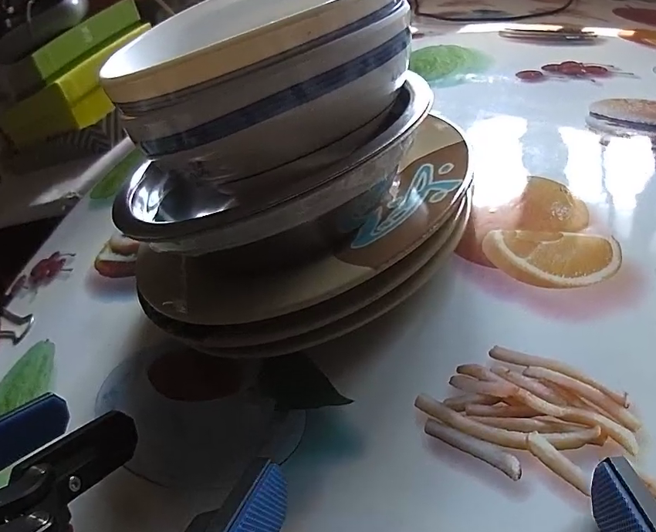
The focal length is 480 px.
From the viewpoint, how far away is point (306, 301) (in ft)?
0.461

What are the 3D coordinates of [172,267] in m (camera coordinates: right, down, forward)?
(-0.063, -0.001, 0.184)

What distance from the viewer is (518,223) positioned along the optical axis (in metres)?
0.187

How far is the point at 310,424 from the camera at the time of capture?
0.149m

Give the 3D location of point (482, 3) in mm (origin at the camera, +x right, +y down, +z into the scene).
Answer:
(173, -342, 515)

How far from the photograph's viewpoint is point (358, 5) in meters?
0.121

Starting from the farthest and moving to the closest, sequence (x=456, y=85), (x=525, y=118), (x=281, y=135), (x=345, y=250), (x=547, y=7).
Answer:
(x=547, y=7), (x=456, y=85), (x=525, y=118), (x=345, y=250), (x=281, y=135)

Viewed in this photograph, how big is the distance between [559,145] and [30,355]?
324mm

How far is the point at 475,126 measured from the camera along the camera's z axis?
0.259 m

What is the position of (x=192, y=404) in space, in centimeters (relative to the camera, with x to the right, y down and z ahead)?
(-5.4, 5.1, 17.3)

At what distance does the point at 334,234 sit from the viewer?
162mm

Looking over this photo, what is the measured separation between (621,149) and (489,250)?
107mm

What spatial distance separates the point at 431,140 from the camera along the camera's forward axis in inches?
7.83

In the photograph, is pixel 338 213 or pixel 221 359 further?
pixel 221 359

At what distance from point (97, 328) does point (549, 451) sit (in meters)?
0.224

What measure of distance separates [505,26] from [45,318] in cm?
46.4

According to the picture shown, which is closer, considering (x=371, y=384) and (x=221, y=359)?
(x=371, y=384)

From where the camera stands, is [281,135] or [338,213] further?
[338,213]

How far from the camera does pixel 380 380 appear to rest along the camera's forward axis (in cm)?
15.3

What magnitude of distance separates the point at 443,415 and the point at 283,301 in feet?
0.196

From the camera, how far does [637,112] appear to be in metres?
0.232

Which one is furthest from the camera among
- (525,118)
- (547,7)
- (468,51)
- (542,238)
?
(547,7)
